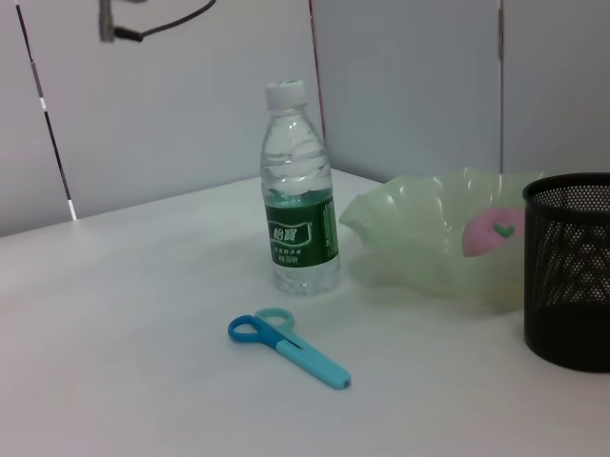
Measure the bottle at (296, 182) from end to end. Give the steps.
Actual size ≈ 17.9 cm
Opposite edges: (287, 81), (307, 295)
Size in pixels = √((307 − 287)² + (295 − 81)²) = 215 px
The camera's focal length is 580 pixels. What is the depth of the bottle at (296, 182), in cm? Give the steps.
Distance from the camera = focal length × actual size ÷ size in pixels = 580 × 17.9 ÷ 215 = 48.3 cm
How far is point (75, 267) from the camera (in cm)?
62.6
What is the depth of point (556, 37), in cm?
51.0
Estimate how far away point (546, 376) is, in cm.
35.9
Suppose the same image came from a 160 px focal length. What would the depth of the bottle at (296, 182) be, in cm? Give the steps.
Distance from the camera = focal length × actual size ÷ size in pixels = 160 × 17.9 ÷ 215 = 13.3 cm
